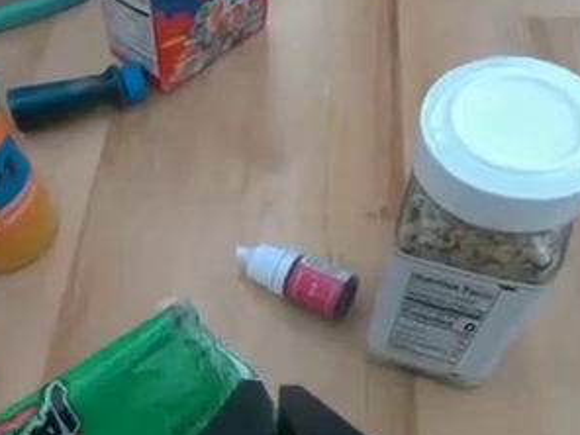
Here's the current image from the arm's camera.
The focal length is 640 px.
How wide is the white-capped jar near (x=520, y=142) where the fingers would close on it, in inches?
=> That'd be about 1.5 inches.
